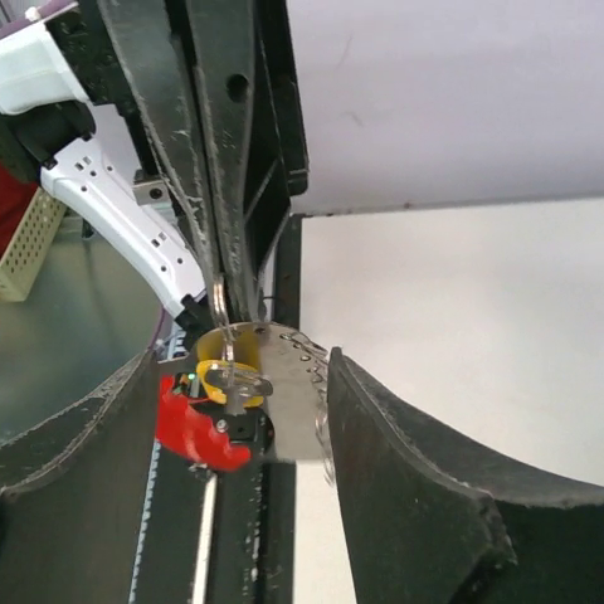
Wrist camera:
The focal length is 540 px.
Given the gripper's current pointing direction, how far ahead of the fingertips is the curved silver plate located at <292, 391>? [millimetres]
11
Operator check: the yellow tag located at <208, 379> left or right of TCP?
left
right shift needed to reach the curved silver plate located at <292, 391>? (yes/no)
Yes.
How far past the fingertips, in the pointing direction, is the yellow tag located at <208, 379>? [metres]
0.013
